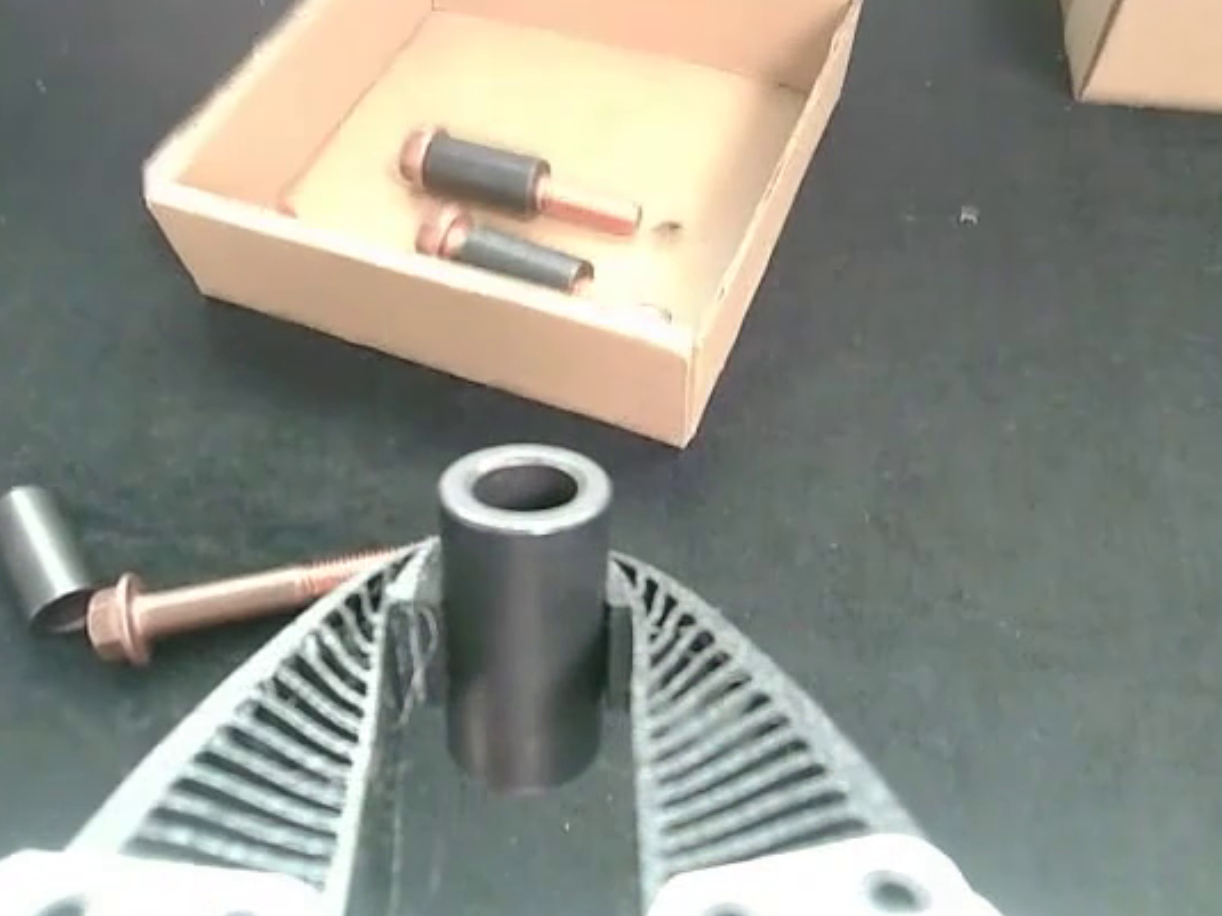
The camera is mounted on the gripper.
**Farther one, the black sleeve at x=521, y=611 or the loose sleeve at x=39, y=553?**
The loose sleeve.

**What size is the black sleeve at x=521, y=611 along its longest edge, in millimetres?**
42 mm.

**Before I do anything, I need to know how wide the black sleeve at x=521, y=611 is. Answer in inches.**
0.7 in.

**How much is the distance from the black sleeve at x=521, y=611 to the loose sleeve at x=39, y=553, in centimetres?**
17.5 cm.

